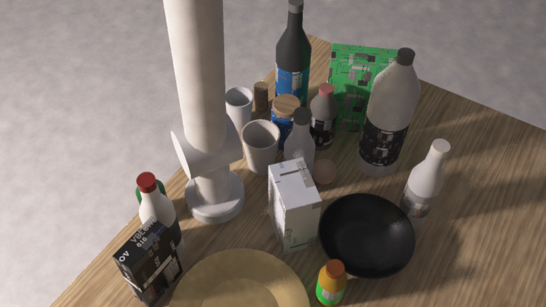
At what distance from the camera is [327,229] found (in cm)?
95.7

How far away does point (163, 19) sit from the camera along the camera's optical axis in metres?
2.710

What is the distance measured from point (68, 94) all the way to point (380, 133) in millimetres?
1853

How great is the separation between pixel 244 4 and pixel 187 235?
6.843ft

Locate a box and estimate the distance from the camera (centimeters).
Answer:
[294, 204], 82.4 centimeters

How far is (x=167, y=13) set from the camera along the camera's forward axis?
1.939 feet

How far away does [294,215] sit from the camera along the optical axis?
84.2cm

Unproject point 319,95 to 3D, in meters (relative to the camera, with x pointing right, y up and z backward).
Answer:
(0.095, 0.118, -1.004)

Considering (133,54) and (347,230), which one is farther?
(133,54)

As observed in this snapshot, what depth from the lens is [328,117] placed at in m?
1.018

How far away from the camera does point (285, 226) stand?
861mm

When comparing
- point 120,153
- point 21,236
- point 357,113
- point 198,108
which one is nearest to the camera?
point 198,108

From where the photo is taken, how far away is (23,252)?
72.66 inches

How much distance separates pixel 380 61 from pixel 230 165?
0.386 meters

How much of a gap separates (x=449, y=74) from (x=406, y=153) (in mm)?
1527

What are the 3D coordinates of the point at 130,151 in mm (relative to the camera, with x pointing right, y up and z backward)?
(-622, 7, -2141)

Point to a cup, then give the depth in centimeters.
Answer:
(260, 139), 105.7 centimeters

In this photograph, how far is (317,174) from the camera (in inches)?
40.06

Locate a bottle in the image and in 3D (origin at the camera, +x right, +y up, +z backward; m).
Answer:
[323, 117], at (0.106, 0.075, -1.017)

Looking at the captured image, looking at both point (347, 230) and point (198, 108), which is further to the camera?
point (347, 230)
